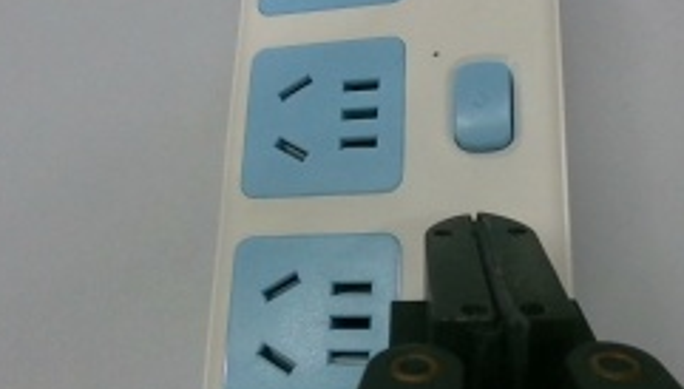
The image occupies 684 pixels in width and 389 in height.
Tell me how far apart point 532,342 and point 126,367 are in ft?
0.393

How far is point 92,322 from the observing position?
167mm

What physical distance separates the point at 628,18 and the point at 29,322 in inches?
6.81

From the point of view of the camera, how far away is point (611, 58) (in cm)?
14.4

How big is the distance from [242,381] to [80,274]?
0.076 metres

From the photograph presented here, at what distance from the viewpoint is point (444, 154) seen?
11.8cm

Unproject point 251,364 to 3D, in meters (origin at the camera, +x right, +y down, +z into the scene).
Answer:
(-0.017, 0.032, 0.118)

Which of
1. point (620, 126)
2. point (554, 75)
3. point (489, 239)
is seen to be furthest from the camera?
point (620, 126)

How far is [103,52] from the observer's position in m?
0.195

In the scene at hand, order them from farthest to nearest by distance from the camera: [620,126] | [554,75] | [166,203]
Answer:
[166,203]
[620,126]
[554,75]

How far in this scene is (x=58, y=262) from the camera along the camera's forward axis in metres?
0.176

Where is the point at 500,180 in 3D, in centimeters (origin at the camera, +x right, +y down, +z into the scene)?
(3.0, -0.3, 11.3)

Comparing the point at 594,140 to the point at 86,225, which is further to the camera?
the point at 86,225

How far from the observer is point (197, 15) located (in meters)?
0.188

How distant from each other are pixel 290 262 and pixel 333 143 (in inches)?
1.00

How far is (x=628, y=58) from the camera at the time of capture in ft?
0.467

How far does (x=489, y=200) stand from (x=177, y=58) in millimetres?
111

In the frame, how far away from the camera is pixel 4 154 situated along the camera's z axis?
0.194m

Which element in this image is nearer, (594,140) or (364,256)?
(364,256)

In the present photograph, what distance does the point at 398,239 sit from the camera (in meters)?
0.116

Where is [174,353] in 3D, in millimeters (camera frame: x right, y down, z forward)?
(-41, 39, 157)

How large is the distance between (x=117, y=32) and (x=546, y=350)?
0.167 m

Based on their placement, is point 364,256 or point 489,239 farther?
point 364,256
